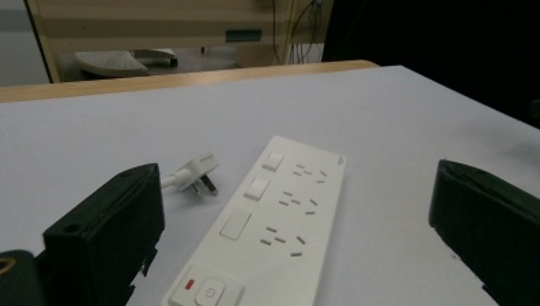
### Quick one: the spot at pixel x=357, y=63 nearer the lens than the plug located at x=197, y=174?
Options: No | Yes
No

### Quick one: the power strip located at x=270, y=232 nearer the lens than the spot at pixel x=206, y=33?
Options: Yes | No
Yes

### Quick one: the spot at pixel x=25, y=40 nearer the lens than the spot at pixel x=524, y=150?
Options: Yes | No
No

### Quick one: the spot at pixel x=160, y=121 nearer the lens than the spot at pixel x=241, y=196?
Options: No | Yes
No

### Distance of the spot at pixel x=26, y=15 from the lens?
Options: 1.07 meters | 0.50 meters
1.07 meters

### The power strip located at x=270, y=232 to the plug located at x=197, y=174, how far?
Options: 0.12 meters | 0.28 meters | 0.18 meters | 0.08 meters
0.08 meters

